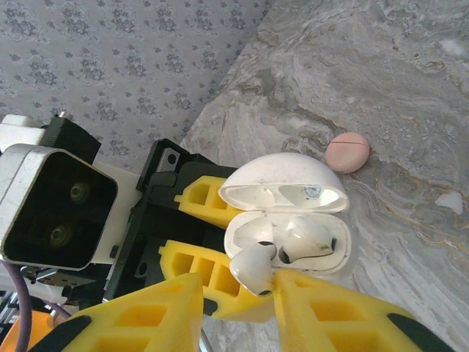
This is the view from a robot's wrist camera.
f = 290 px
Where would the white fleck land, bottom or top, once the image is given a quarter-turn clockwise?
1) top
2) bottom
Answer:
2) bottom
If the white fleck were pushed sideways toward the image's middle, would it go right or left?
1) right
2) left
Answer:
2) left
